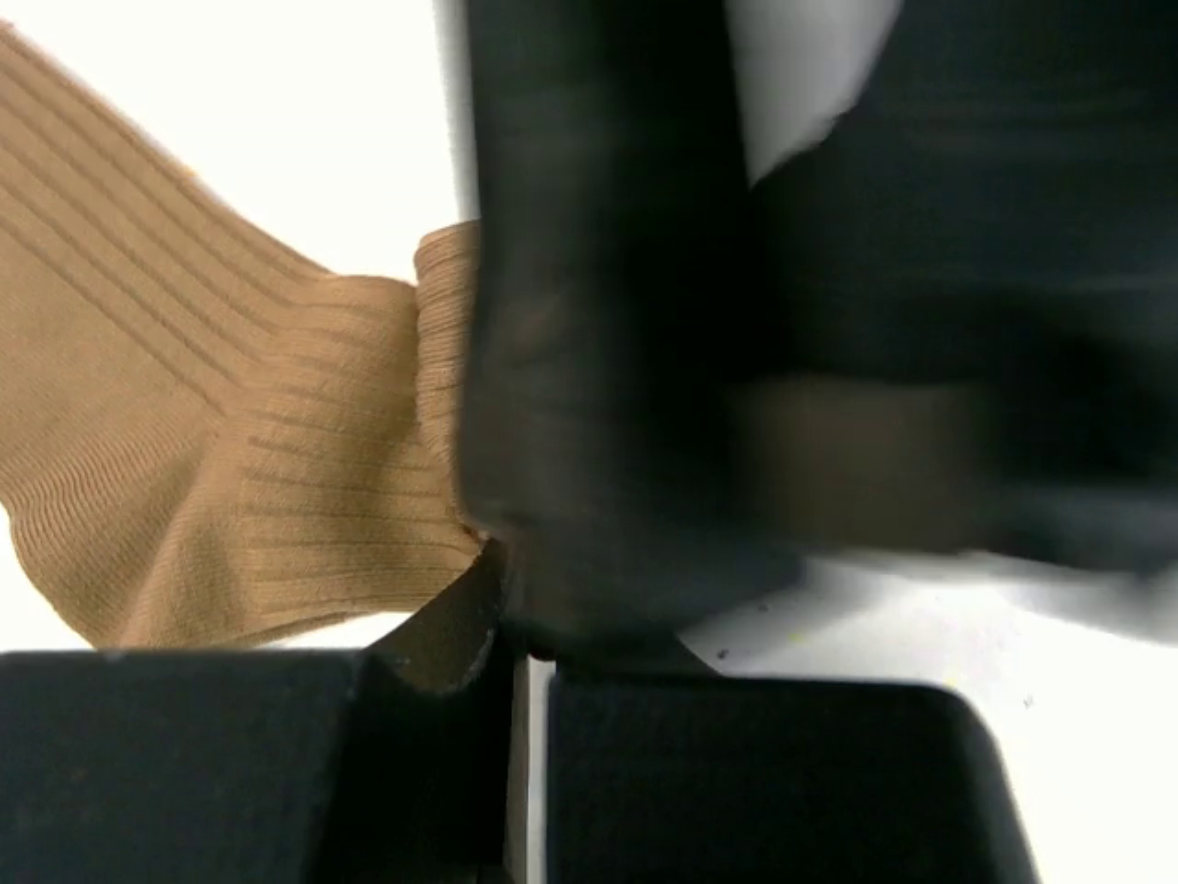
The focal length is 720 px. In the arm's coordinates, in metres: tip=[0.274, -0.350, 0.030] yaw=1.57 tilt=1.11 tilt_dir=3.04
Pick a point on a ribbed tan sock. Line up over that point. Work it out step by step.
Ribbed tan sock: pixel (227, 413)
Going straight down, the gripper lands at: (545, 540)
Error right in the image ≈ -0.072 m
Error up in the image ≈ 0.026 m
Image right, in the arm's axes = (cos(yaw), sin(yaw)) = (cos(1.57), sin(1.57)) = (0.001, 1.000)
Image up, in the arm's axes = (-sin(yaw), cos(yaw)) = (-1.000, 0.001)
Move = error right · image right + error up · image up = -0.072 · (0.001, 1.000) + 0.026 · (-1.000, 0.001) = (-0.026, -0.072) m
Goal = tip + move = (0.274, -0.350) + (-0.026, -0.072) = (0.248, -0.422) m
Distance to move = √((-0.026)² + (-0.072)²) = 0.077 m
Lined up already (within 0.02 m)? 0.077 ≥ 0.02, so no
